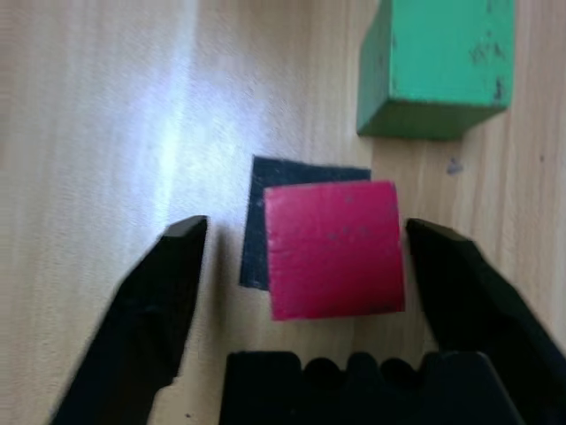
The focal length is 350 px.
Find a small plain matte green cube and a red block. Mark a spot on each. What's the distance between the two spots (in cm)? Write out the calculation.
Small plain matte green cube: at (437, 57), depth ≈ 10.9 cm
Red block: at (334, 258), depth ≈ 10.7 cm
Gap in the image plane ≈ 7.1 cm
Depth gap = 10.9 − 10.7 = 0.2 cm
Distance = √(gap in the image plane² + depth gap²) = √(7.1² + 0.2²) = 7.1 cm
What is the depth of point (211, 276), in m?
0.142
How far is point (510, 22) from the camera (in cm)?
10.9
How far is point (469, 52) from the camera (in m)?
0.109
